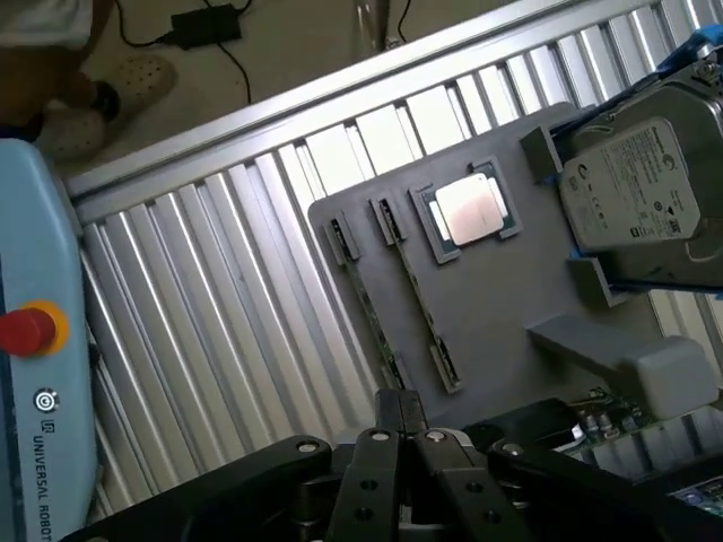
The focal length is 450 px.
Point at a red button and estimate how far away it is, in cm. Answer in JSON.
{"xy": [26, 328], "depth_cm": 26.8}
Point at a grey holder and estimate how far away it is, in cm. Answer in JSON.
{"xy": [667, 373], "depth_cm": 18.5}
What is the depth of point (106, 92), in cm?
113.1
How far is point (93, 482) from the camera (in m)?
0.30
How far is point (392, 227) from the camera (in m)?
0.30
